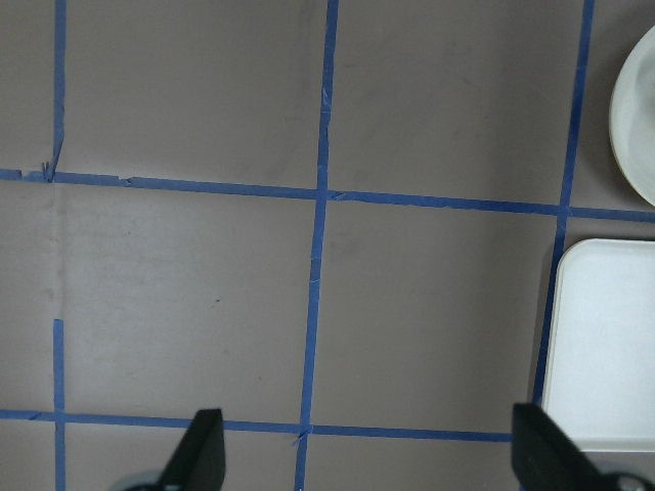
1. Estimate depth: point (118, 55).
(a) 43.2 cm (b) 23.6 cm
(a) 43.2 cm
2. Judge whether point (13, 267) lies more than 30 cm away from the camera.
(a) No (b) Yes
(b) Yes
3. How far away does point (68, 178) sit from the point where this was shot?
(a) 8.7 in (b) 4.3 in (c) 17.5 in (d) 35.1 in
(c) 17.5 in
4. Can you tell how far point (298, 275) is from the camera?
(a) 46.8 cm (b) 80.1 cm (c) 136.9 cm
(a) 46.8 cm
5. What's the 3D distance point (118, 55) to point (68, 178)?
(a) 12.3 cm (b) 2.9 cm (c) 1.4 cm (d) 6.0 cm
(a) 12.3 cm
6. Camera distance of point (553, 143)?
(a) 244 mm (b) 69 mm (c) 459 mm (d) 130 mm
(c) 459 mm
